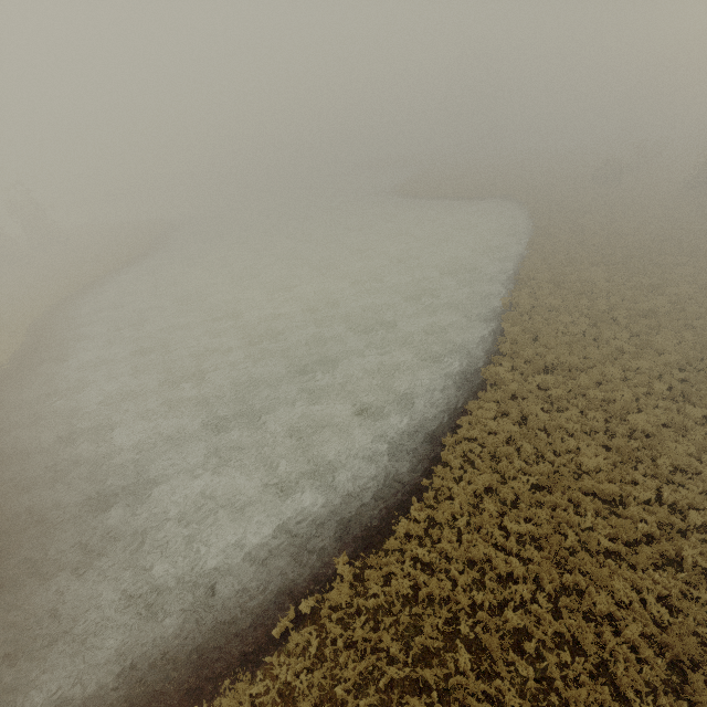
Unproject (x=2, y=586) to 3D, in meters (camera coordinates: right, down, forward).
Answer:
(-11.26, 7.46, 11.34)

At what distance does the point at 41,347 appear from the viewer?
24422 mm

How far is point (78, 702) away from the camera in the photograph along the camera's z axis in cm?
884

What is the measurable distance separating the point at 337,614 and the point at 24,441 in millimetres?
17133

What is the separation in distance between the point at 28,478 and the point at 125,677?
10212 millimetres

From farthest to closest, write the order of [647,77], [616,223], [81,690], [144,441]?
[647,77] > [616,223] > [144,441] > [81,690]

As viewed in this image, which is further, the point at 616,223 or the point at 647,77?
the point at 647,77

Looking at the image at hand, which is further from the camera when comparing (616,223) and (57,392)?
(616,223)

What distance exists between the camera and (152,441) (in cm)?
1609

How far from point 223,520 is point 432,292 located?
19672 mm

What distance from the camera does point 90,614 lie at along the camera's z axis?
10.5 metres

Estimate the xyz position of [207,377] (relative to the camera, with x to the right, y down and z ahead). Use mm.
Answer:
(-8229, 1335, 19875)

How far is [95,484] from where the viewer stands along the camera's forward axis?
1438 centimetres

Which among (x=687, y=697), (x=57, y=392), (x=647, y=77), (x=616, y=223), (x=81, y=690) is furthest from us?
(x=647, y=77)

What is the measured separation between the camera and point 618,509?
11188 millimetres

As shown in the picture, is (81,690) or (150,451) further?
(150,451)

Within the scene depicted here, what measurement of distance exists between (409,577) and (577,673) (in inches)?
166

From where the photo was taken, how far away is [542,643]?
8.73m

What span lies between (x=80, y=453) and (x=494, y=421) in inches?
718

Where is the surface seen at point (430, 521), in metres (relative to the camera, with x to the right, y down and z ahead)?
(2.50, 5.48, 11.51)
